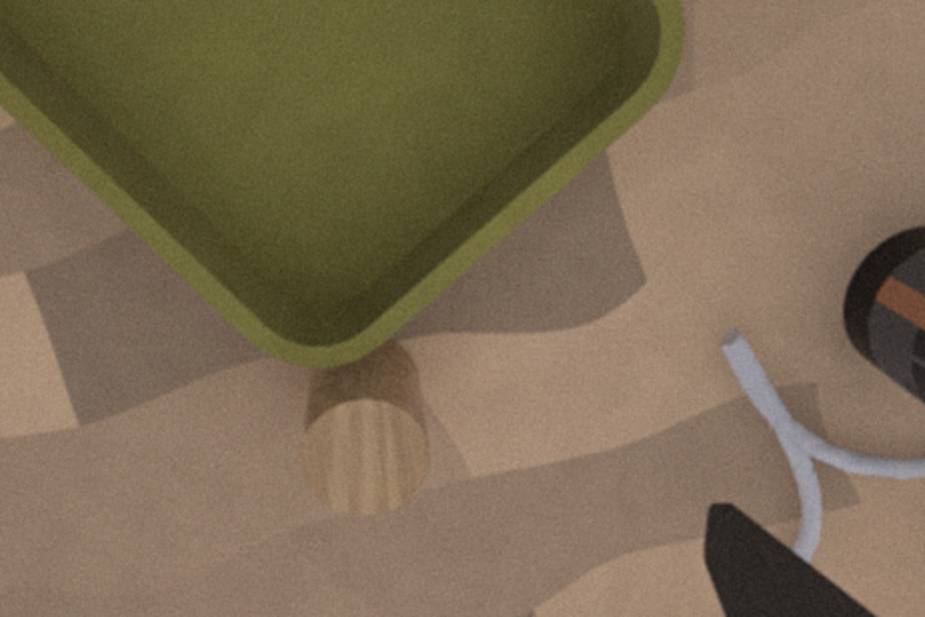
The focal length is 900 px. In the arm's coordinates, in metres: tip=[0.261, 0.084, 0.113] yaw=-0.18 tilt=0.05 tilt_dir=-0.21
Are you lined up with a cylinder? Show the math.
Cylinder: at (365, 433)
Going straight down, the gripper lands at: (352, 243)
Gap right in the image: about 0.003 m
Gap up in the image: about -0.038 m
Image right, in the arm's axes = (cos(yaw), sin(yaw)) = (cos(-0.18), sin(-0.18)) = (0.984, -0.179)
Image up, in the arm's axes = (-sin(yaw), cos(yaw)) = (0.179, 0.984)
Move = gap right * image right + gap up * image up = 0.003 * (0.984, -0.179) + (-0.038) * (0.179, 0.984) = (-0.004, -0.038) m
Goal = tip + move = (0.261, 0.084) + (-0.004, -0.038) = (0.257, 0.046) m
Length of the move = sqrt((-0.004)^2 + (-0.038)^2) = 0.038 m
Lined up (within 0.02 m)? 0.038 >= 0.02, so no
